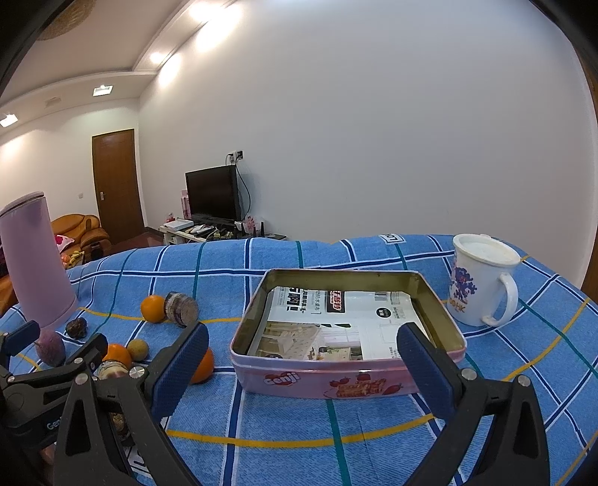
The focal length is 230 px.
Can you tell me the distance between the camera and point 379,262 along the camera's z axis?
320mm

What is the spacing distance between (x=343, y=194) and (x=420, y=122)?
2.033ft

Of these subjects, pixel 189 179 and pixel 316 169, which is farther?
pixel 189 179

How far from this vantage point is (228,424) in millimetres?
138

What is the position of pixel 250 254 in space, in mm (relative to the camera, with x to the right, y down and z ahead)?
(-75, -4, 333)

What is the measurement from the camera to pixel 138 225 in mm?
3510

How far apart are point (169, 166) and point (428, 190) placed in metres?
2.873

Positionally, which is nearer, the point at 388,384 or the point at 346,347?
the point at 388,384

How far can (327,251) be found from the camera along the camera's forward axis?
33.8 centimetres

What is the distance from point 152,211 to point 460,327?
4.159 meters

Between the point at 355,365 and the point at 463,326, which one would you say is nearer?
the point at 355,365

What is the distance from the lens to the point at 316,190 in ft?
4.559

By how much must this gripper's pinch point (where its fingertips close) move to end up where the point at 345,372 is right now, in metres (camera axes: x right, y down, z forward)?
(0.031, 0.048, 0.023)

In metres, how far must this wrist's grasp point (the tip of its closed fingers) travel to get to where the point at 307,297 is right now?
0.169

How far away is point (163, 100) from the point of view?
2.182m

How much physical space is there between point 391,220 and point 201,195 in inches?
63.47

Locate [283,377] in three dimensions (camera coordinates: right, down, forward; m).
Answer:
(-0.014, 0.091, 0.158)

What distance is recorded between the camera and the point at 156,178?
2.796 metres

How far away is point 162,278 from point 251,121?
5.239 ft

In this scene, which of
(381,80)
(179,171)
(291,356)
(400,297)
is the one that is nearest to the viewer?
(291,356)

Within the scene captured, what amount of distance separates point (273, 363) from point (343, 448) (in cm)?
8.5

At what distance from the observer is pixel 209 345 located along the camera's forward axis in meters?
0.226

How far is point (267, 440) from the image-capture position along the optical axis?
0.129m

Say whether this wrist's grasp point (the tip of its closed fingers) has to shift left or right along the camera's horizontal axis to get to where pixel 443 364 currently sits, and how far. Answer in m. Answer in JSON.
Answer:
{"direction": "right", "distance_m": 0.049}

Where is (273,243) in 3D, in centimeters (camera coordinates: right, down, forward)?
(-4.3, -2.2, 34.9)

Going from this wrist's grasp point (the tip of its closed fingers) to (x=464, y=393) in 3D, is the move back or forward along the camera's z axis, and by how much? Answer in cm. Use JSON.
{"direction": "back", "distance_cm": 8.0}

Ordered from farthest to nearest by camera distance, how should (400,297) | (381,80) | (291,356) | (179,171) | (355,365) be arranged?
1. (179,171)
2. (381,80)
3. (400,297)
4. (291,356)
5. (355,365)
